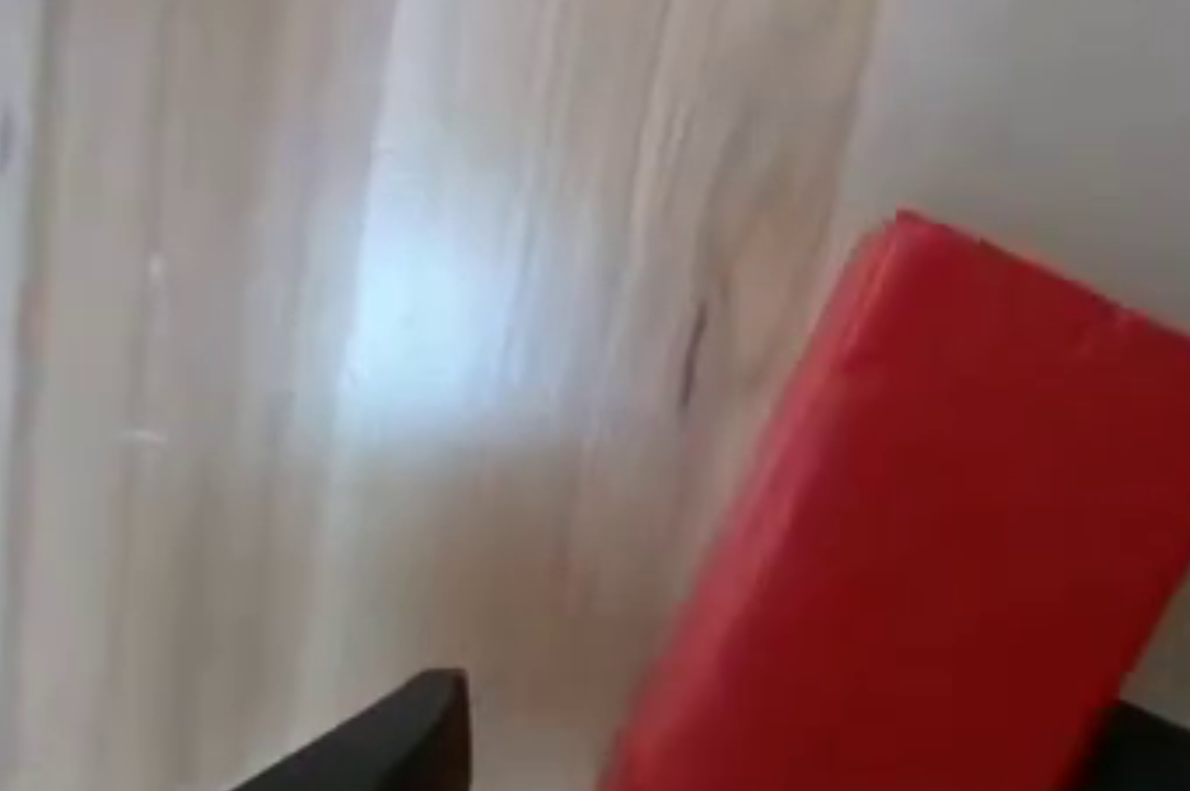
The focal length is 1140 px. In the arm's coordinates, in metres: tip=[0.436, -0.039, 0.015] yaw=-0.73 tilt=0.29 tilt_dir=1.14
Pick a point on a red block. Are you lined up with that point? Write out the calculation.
Red block: pixel (1016, 435)
Going straight down, the gripper lands at: (730, 728)
Gap right in the picture ≈ 0.019 m
Gap up in the picture ≈ 0.028 m
Picture right, in the arm's axes = (cos(yaw), sin(yaw)) = (cos(-0.73), sin(-0.73)) = (0.745, -0.667)
Picture up, in the arm's axes = (-sin(yaw), cos(yaw)) = (0.667, 0.745)
Move = gap right × picture right + gap up × picture up = 0.019 × (0.745, -0.667) + 0.028 × (0.667, 0.745) = (0.033, 0.008) m
Goal = tip + move = (0.436, -0.039) + (0.033, 0.008) = (0.469, -0.031) m
Distance to move = √(0.033² + 0.008²) = 0.034 m
Lined up (within 0.02 m)? 0.034 ≥ 0.02, so no
